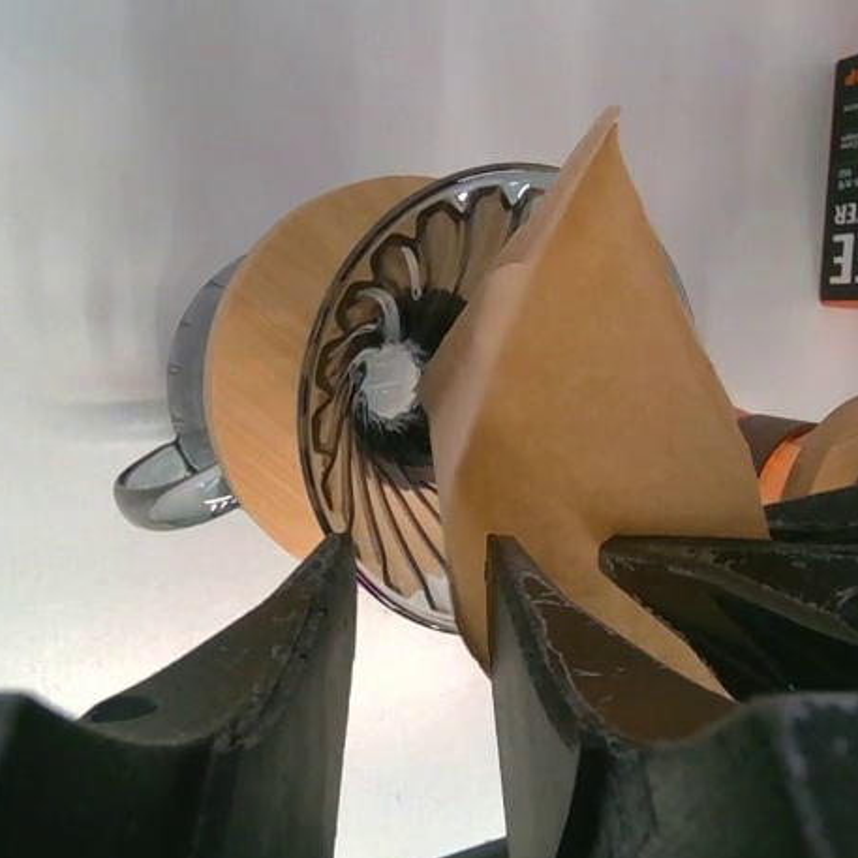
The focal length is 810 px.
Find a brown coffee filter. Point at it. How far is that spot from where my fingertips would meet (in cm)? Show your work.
Where the fingertips would meet: pixel (420, 550), depth: about 14.9 cm
Brown coffee filter: pixel (586, 442), depth: about 15.7 cm
Forward = object depth - fingertip depth = 15.7 - 14.9 = 0.8 cm
Right of the fingertips: about 3.2 cm
Down from the fingertips: about -2.0 cm
Total distance = sqrt(forward^2 + right^2 + down^2) = sqrt(0.8^2 + 3.2^2 + (-2.0)^2) = 3.9 cm
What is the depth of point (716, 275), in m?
0.42
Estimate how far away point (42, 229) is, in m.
0.28
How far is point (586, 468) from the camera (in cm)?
16.0
